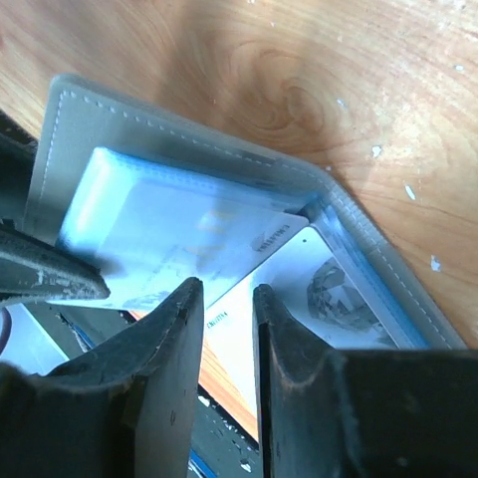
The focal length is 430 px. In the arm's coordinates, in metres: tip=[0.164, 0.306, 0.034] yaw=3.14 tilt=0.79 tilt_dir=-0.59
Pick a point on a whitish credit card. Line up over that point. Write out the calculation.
Whitish credit card: at (308, 279)
Spot straight below the gripper: (240, 279)
Gap right in the image ≈ 0.024 m
Gap up in the image ≈ 0.006 m
Image right, in the arm's axes = (cos(yaw), sin(yaw)) = (cos(3.14), sin(3.14)) = (-1.000, 0.002)
Image up, in the arm's axes = (-sin(yaw), cos(yaw)) = (-0.002, -1.000)
Move = gap right × image right + gap up × image up = 0.024 × (-1.000, 0.002) + 0.006 × (-0.002, -1.000) = (-0.024, -0.006) m
Goal = tip + move = (0.164, 0.306) + (-0.024, -0.006) = (0.140, 0.300) m
Distance to move = √((-0.024)² + (-0.006)²) = 0.025 m
Lined up before moving (within 0.02 m)? 0.025 ≥ 0.02, so no
